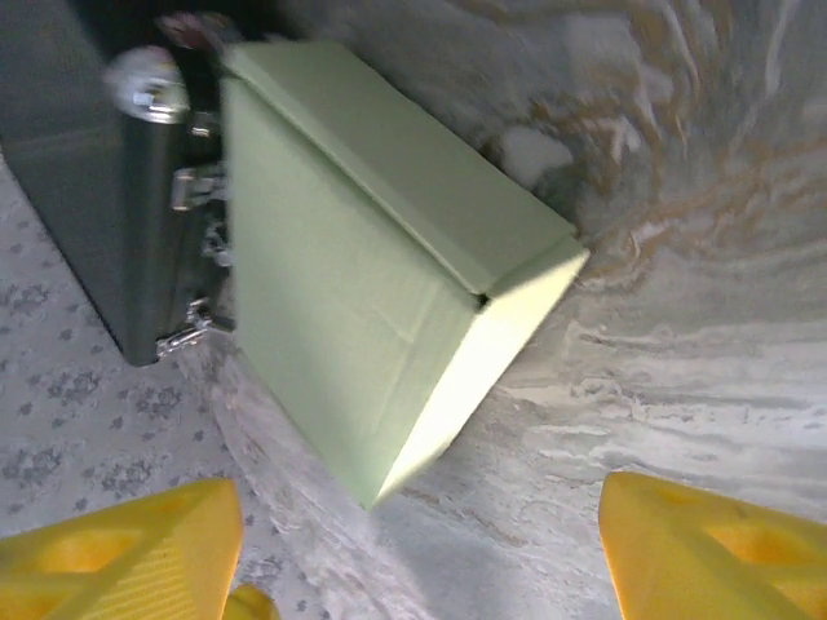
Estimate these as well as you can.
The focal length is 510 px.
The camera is 11.9 cm above the work surface.
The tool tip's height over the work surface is 7.8 cm.
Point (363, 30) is 0.0 cm above the work surface.
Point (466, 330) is 4.5 cm above the work surface.
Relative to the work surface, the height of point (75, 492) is 14.0 cm.
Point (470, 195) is 2.2 cm above the work surface.
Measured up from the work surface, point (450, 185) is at 2.4 cm.
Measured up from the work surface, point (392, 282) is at 4.5 cm.
